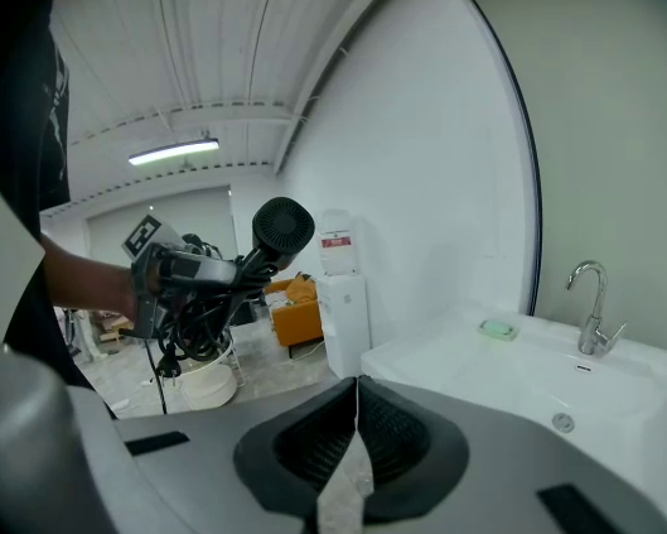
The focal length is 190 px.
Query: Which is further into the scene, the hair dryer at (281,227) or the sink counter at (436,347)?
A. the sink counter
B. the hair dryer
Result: A
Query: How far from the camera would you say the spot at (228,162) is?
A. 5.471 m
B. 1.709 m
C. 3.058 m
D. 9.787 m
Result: C
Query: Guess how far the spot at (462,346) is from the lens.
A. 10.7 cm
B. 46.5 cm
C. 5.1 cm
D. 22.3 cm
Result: B
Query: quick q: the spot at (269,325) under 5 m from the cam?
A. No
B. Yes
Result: B
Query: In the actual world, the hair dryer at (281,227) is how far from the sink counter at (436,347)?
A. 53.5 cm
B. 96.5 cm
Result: A
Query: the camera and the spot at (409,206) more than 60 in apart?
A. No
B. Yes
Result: A
